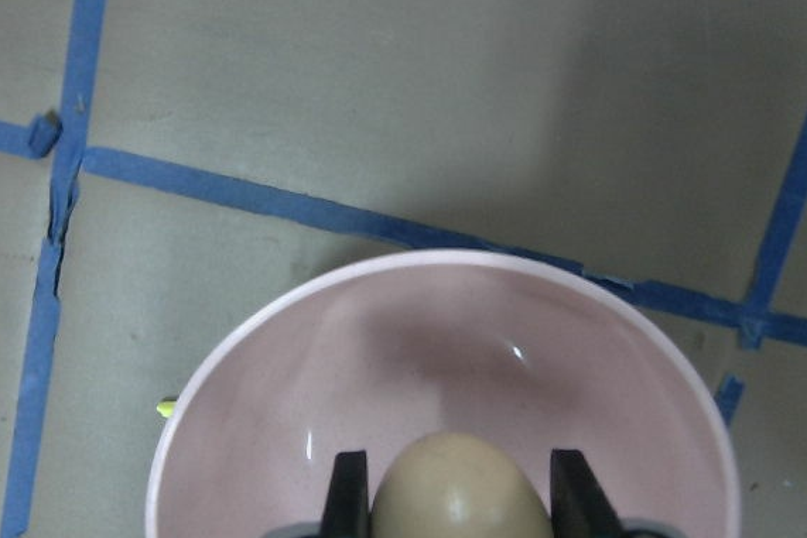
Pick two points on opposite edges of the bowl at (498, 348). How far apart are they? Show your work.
True span ~ 13.5 cm
Edges: (172, 415), (714, 407)
Span in pixels = sqrt((714 - 172)**2 + (415 - 407)**2) = 542 px
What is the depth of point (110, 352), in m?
0.229
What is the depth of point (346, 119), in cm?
21.4
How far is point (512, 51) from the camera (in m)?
0.210
